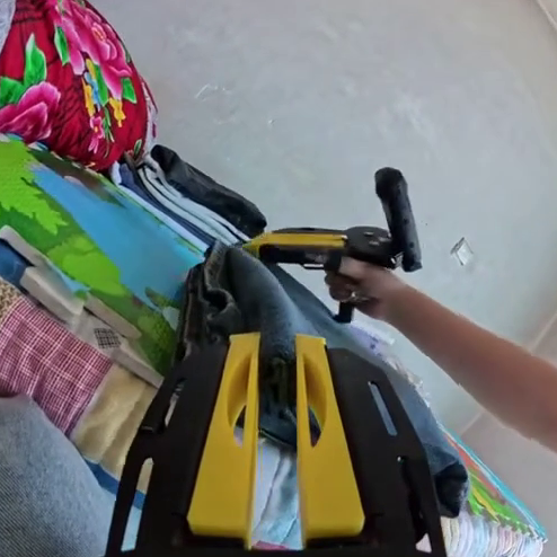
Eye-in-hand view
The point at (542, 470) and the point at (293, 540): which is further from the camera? The more distant is the point at (542, 470).
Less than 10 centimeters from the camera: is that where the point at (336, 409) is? Yes
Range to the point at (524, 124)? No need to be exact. It's roughly 143 centimeters from the lens.
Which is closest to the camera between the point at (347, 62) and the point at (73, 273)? That would be the point at (73, 273).
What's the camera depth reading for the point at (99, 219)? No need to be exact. Around 36 centimeters.
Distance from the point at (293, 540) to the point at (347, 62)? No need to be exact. My estimate is 155 centimeters.
